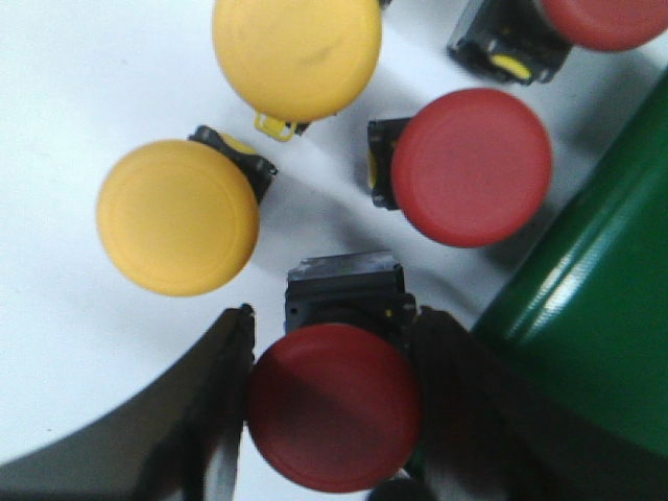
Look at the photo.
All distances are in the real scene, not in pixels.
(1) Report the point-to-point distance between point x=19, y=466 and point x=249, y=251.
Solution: That's roughly 72 mm.
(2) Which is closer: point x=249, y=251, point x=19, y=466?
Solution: Point x=19, y=466 sits closer.
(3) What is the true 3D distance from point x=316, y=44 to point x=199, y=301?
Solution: That's roughly 124 mm.
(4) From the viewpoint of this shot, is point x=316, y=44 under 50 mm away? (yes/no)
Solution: No.
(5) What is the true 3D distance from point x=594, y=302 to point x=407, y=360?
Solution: Approximately 56 mm.
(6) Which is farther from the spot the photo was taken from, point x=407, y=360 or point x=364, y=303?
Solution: Point x=364, y=303 is the farther one.
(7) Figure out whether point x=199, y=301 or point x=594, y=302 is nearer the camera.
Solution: Should be point x=594, y=302.
